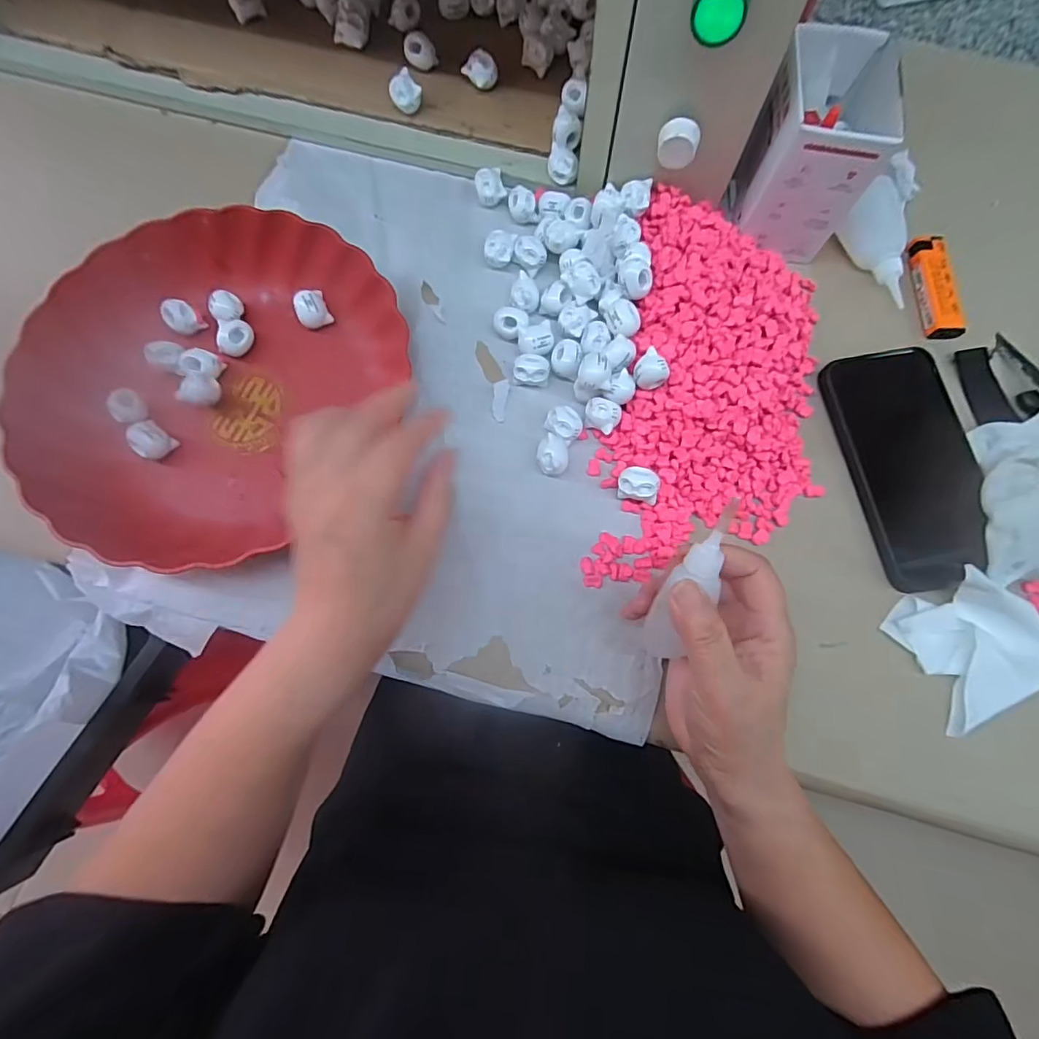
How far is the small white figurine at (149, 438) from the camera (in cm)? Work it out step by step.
Edges: (129, 425), (168, 455)
Real size parallel to the image plane ≈ 3.3 cm
Size in the image = √((168 - 129)² + (455 - 425)²) = 49 px
Focal length ≈ 510 px
Distance = focal length · real size / size in the image = 510 · 3.3 / 49 = 34.3 cm
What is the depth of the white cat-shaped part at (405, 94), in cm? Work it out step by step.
Edges: (406, 67), (406, 115)
Real size parallel to the image plane ≈ 3.8 cm
Size in the image = 115 - 67 = 48 px
Distance = focal length · real size / size in the image = 510 · 3.8 / 48 = 40.4 cm
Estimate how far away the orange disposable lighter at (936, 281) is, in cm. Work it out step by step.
Edges: (921, 236), (947, 340)
Real size parallel to the image plane ≈ 7.9 cm
Size in the image = √((947 - 921)² + (340 - 236)²) = 107 px
Distance = focal length · real size / size in the image = 510 · 7.9 / 107 = 37.7 cm
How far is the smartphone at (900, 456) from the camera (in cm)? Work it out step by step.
Edges: (866, 354), (951, 589)
Real size parallel to the image plane ≈ 16.7 cm
Size in the image = √((951 - 866)² + (589 - 354)²) = 250 px
Distance = focal length · real size / size in the image = 510 · 16.7 / 250 = 34.1 cm
